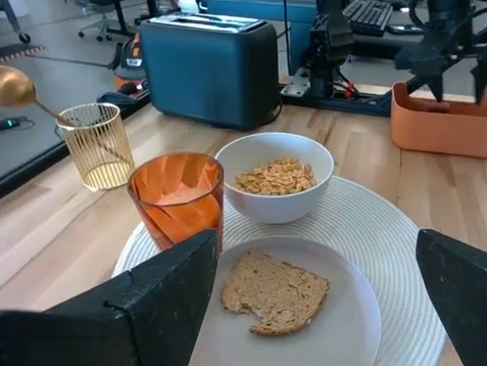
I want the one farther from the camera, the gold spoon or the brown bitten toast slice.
The gold spoon.

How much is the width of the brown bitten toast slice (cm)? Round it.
10 cm.

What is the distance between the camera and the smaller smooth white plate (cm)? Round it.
32 cm.

